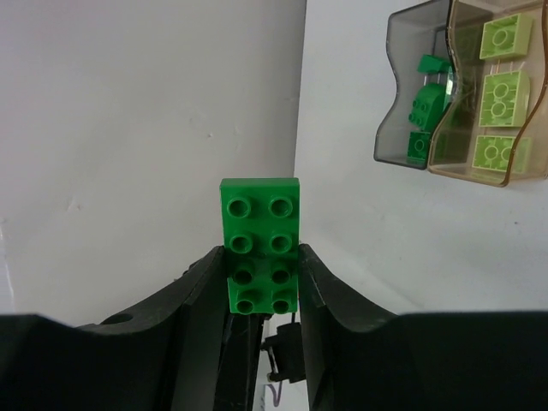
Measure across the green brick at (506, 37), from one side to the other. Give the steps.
Actual span ≈ 3.5 cm
Edges: (505, 17), (507, 57)
Apparent span = √((507 - 505)² + (57 - 17)²) = 40 px
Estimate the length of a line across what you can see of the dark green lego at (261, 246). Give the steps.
Actual span ≈ 3.0 cm
Edges: (224, 246), (297, 246)
Apparent span = 297 - 224 = 73 px
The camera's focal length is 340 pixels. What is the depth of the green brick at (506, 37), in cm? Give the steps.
Distance from the camera = focal length × actual span / apparent span = 340 × 3.5 / 40 = 29.8 cm
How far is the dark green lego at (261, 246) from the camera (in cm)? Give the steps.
Distance from the camera = focal length × actual span / apparent span = 340 × 3.0 / 73 = 14.0 cm
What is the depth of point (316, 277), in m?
0.101
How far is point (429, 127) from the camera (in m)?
0.377
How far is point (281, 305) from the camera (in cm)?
15.2
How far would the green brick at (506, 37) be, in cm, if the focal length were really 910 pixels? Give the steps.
Distance from the camera = focal length × actual span / apparent span = 910 × 3.5 / 40 = 79.6 cm
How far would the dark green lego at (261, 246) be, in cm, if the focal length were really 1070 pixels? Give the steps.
Distance from the camera = focal length × actual span / apparent span = 1070 × 3.0 / 73 = 44.0 cm
